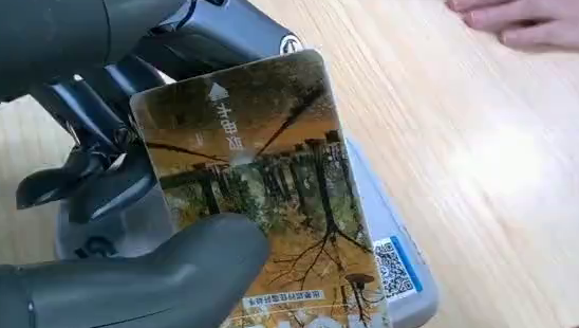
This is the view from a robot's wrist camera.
[INFO] distance camera to the spot at pixel column 547, row 22: 42 cm
[INFO] larger camera distance the spot at pixel column 561, row 23 or the spot at pixel column 63, row 143: the spot at pixel column 561, row 23
[INFO] the spot at pixel column 27, row 225 depth: 17 cm
[INFO] the spot at pixel column 573, row 29 vs the spot at pixel column 43, row 145 nearer: the spot at pixel column 43, row 145
[INFO] the spot at pixel column 10, row 216 depth estimate: 17 cm
